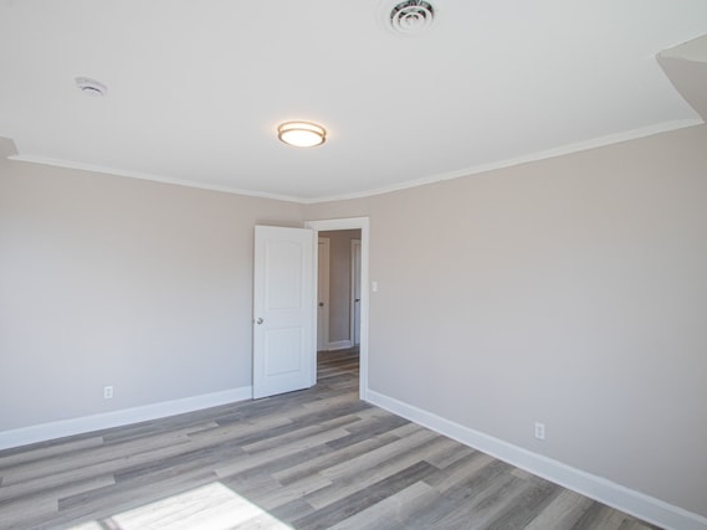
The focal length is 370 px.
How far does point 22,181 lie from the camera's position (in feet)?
10.3

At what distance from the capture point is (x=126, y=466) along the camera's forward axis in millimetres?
2862

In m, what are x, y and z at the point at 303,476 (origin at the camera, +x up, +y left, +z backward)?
(-1.58, 0.37, -2.77)

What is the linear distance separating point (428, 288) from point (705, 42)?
2.59 metres

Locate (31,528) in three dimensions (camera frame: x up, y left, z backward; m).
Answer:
(-1.55, 1.89, -2.16)

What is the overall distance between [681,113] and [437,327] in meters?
2.33

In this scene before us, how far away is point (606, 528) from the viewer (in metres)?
2.25

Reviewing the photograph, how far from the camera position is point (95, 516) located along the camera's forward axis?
2268 mm

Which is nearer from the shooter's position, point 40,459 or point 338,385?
point 40,459

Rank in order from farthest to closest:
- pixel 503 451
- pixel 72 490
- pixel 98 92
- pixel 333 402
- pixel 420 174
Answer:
pixel 333 402 > pixel 420 174 > pixel 503 451 > pixel 72 490 > pixel 98 92

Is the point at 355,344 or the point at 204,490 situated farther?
the point at 355,344

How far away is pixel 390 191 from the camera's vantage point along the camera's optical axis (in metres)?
4.11

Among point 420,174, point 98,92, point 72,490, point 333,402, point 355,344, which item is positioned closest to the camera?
point 98,92

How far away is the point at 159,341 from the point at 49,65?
2817 mm

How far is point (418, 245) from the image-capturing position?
3.82 metres

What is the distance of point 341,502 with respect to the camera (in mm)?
2464

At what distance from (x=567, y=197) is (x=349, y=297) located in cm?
503

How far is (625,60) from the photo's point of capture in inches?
63.5

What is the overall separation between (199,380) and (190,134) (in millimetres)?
2733

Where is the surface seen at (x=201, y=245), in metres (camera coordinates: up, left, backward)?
(0.22, 1.69, -4.12)

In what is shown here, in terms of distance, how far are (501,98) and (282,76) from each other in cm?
115

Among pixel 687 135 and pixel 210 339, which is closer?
pixel 687 135

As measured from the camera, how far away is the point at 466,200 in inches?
134
